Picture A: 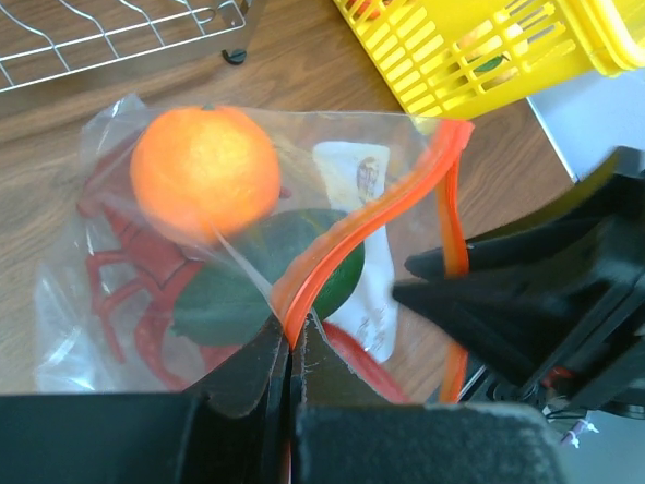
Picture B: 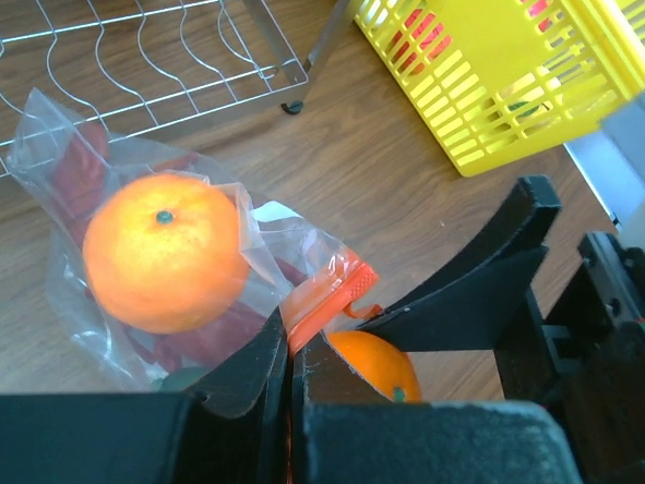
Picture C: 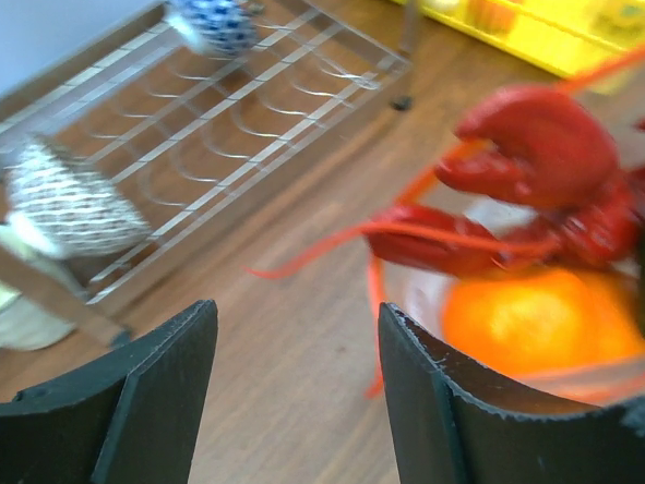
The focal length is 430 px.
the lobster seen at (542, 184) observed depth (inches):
7
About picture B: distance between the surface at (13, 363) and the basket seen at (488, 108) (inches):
19
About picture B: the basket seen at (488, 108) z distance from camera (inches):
17
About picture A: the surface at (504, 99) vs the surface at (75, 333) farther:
surface at (504, 99)
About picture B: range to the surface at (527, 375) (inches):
7
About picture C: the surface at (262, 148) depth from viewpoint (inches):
19
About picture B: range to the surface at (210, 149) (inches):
17
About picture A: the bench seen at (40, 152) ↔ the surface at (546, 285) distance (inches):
14
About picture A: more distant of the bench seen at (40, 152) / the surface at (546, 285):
bench seen at (40, 152)
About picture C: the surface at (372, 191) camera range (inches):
18
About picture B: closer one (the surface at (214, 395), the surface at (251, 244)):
surface at (214, 395)
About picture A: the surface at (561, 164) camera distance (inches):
25
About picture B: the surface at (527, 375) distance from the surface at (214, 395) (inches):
6
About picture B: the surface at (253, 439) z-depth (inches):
2
